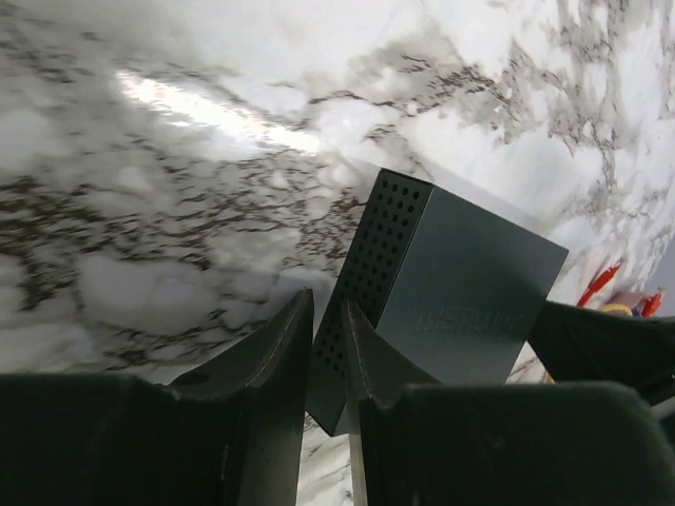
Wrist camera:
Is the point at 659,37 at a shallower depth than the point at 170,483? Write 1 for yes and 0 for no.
0
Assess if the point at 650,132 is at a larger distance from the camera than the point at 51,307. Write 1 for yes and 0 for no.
1
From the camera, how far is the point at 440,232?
15.0 centimeters
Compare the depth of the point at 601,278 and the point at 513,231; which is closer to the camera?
The point at 513,231
